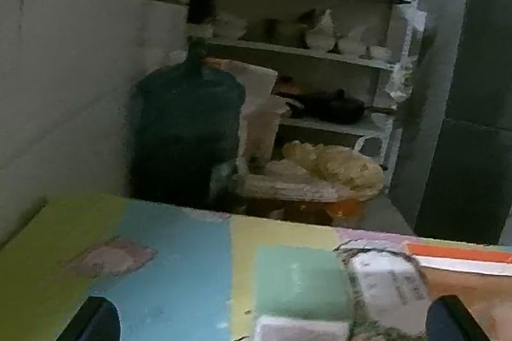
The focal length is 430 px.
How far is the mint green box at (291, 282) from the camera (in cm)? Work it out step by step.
Real span ≈ 6.9 cm
Opposite edges: (255, 280), (348, 286)
Apparent span = √((348 - 255)² + (286 - 280)²) = 93 px
Distance = focal length · real span / apparent span = 430 · 6.9 / 93 = 31.9 cm
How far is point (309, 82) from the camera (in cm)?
228.3
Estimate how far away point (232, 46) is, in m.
2.090
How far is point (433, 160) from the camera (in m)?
2.023
